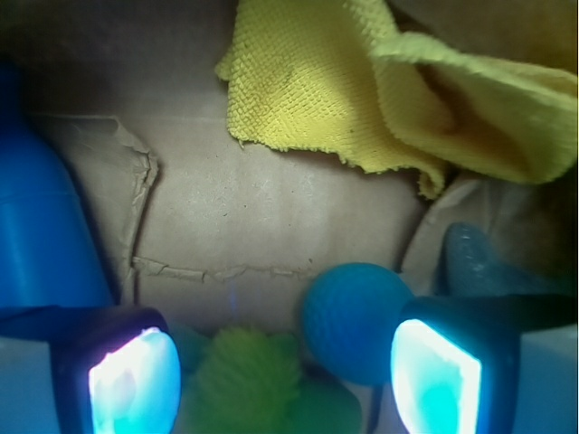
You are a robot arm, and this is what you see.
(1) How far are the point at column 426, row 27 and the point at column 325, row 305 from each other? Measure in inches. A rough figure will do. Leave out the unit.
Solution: 4
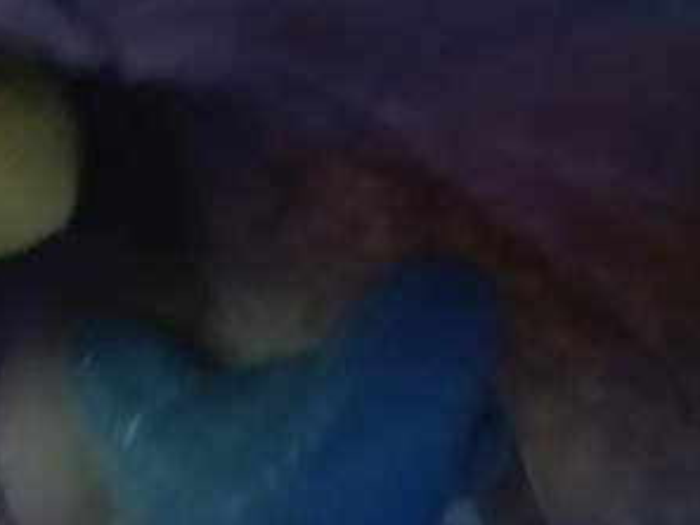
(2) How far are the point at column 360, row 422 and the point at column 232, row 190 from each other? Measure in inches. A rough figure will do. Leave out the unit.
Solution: 2
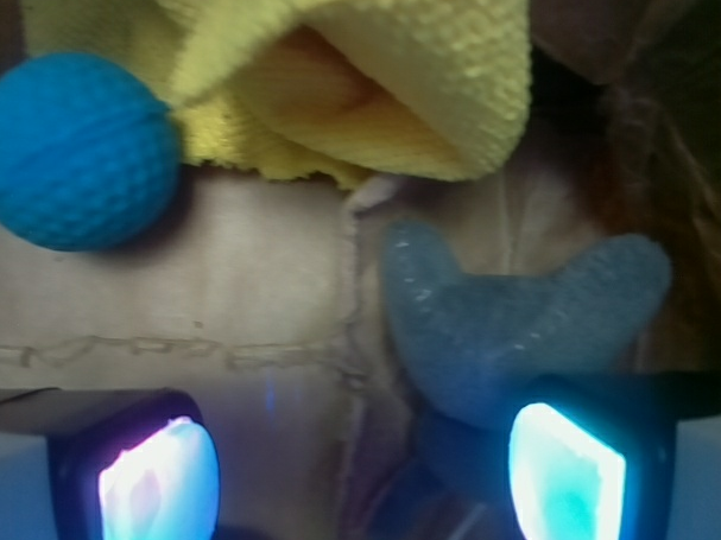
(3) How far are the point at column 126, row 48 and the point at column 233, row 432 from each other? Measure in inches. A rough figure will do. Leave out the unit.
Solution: 4
